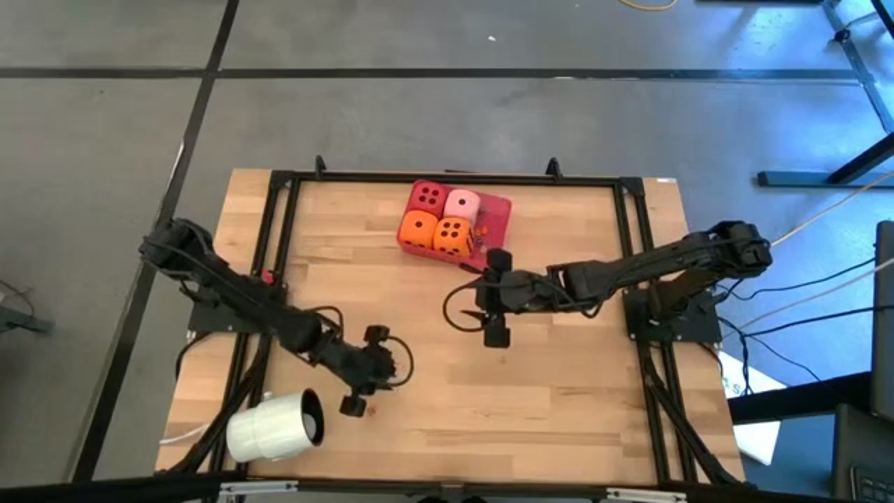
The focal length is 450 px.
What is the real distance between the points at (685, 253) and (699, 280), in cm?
15.5
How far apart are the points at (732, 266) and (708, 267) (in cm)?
3.2
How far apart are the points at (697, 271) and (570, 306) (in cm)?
25.8
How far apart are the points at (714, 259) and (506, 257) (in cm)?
34.8
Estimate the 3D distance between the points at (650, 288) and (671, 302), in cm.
5.8
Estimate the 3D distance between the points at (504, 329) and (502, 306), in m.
0.067
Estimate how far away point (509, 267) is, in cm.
86.7
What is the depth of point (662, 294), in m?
0.903
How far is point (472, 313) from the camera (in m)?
0.875
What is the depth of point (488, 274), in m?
0.859
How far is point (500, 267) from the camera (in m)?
0.843
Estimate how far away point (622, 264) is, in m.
0.716
